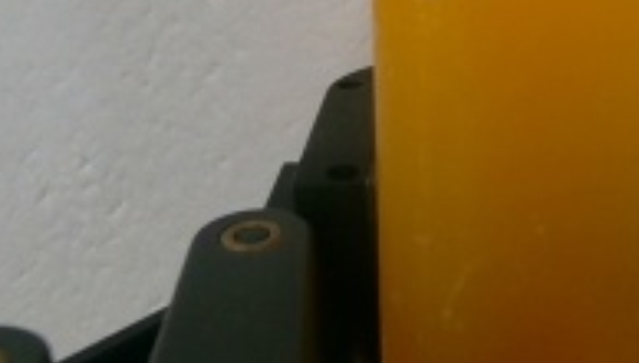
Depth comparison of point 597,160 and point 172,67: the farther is point 172,67.
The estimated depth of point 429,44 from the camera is 6.8 cm.
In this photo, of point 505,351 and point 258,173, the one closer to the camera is point 505,351.
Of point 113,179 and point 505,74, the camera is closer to point 505,74.
